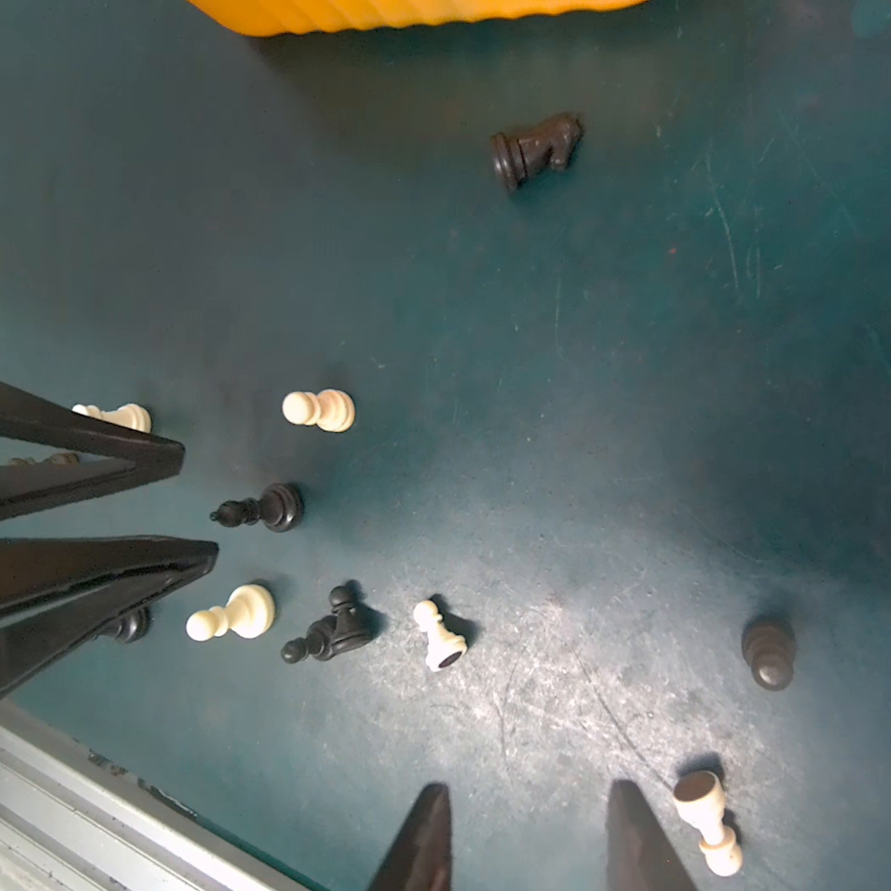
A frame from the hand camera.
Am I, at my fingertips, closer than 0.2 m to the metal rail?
no
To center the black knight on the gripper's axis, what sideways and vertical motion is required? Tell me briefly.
That's 0.008 m right and 0.101 m up.
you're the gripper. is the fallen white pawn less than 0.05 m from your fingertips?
no
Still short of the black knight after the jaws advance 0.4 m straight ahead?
no
